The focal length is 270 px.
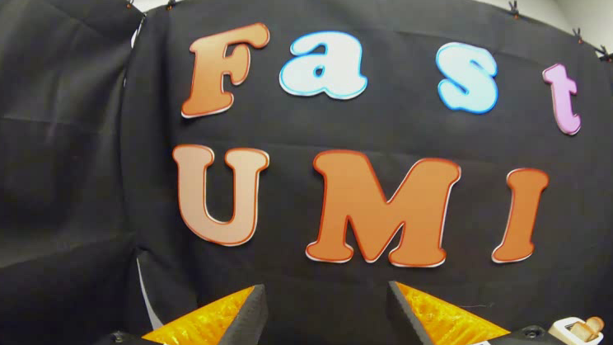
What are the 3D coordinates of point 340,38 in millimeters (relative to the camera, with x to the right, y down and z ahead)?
(92, -436, 661)

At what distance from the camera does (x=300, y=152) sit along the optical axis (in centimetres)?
66.4

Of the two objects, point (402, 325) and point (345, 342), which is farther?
point (345, 342)

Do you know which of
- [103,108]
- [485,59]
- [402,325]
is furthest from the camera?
[103,108]

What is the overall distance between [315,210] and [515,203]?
1.846 ft

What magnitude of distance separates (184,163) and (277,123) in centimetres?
32.6

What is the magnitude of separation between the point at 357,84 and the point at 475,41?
1.421 ft

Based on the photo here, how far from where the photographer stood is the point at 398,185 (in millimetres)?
617

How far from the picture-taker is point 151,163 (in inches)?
31.07

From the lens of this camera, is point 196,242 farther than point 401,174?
Yes

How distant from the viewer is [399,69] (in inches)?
24.86

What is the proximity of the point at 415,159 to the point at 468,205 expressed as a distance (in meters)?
0.200

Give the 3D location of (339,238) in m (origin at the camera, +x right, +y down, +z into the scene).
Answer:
(0.081, 0.188, 0.640)

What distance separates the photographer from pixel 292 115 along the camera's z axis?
67.3cm

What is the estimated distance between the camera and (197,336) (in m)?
0.084

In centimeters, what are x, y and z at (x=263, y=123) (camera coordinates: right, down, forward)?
(-11.6, -14.8, 68.6)

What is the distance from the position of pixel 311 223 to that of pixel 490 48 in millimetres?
809

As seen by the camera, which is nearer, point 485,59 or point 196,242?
point 485,59

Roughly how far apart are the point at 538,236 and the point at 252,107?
3.120 feet

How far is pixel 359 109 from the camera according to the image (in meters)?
0.647

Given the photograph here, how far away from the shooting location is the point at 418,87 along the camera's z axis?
620mm

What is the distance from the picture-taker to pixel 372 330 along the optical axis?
2.038 feet

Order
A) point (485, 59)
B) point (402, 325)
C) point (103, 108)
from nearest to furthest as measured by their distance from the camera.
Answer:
1. point (402, 325)
2. point (485, 59)
3. point (103, 108)
